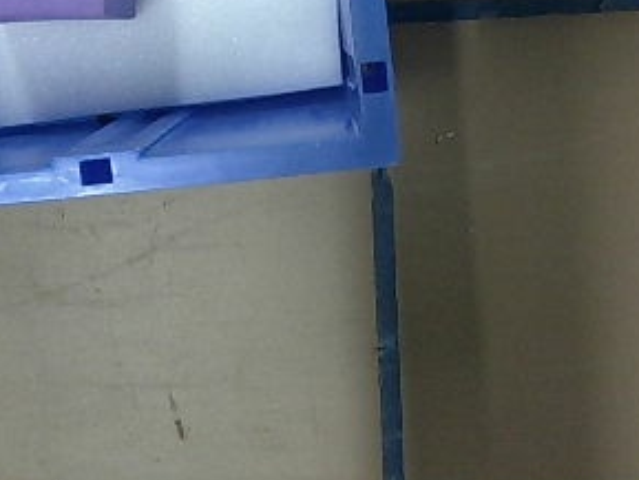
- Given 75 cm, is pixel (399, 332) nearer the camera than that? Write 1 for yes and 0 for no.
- 1
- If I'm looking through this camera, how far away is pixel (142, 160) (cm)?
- The z-distance from the camera to pixel (142, 160) is 33.7 cm.
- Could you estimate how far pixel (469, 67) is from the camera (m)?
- In camera coordinates, pixel (469, 67) has a depth of 0.466 m.
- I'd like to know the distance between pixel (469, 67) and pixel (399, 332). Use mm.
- Measured point to point, pixel (469, 67) and pixel (399, 332) are 130 mm apart.
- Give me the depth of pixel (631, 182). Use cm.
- The estimated depth of pixel (631, 182) from the camera is 47.6 cm.
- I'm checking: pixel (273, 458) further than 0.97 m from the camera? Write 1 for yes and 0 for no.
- 0
